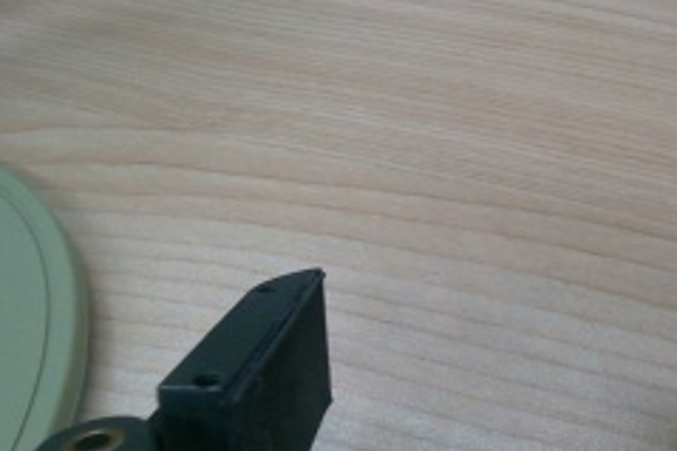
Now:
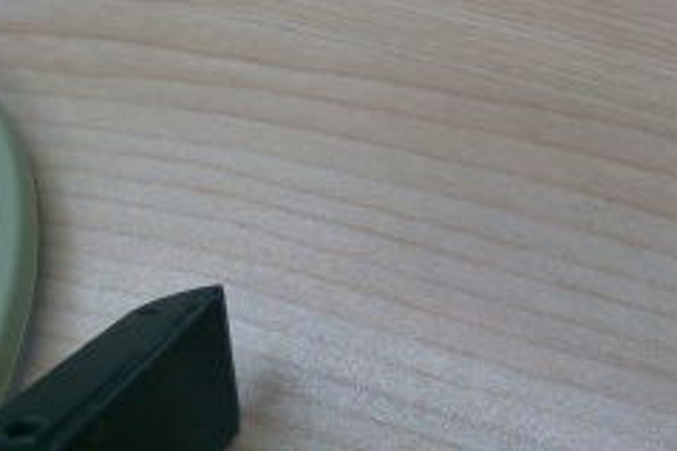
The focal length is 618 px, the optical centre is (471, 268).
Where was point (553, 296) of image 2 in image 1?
[519, 365]
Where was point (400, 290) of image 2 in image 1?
[389, 364]
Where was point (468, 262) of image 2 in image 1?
[446, 338]
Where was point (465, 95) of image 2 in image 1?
[444, 198]
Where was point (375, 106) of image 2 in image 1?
[368, 210]
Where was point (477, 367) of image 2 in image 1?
[454, 427]
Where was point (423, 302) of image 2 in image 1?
[408, 373]
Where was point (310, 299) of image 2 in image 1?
hidden
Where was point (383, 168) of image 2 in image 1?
[375, 262]
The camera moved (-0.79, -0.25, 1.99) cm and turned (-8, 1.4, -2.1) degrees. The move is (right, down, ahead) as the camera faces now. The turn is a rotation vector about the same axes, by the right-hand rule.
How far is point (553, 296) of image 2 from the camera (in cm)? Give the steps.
Match in image 1: (519, 365)
Lens distortion: small
Without the rotation = (519, 365) rotated by (8, -1.4, 2.1) degrees = (501, 279)
Shift in x = 501 - 553 = -52 px
Pixels from centre = 501 - 471 = 30 px
Depth = (focal length * move right - pixels from centre * move ahead) / shift = (618 * (-0.79) - 30 * 1.99) / (-52) = (-488.22 - 59.7) / (-52) = -547.92 / (-52) = 10.5 cm
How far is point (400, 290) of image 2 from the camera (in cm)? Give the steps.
Match in image 1: (389, 364)
Lens distortion: small
Without the rotation = (389, 364) rotated by (8, -1.4, 2.1) degrees = (373, 274)
Shift in x = 373 - 400 = -27 px
Pixels from centre = 373 - 471 = -98 px
Depth = (focal length * move right - pixels from centre * move ahead) / shift = (618 * (-0.79) - (-98) * 1.99) / (-27) = (-488.22 - (-195.02)) / (-27) = -293.2 / (-27) = 10.9 cm
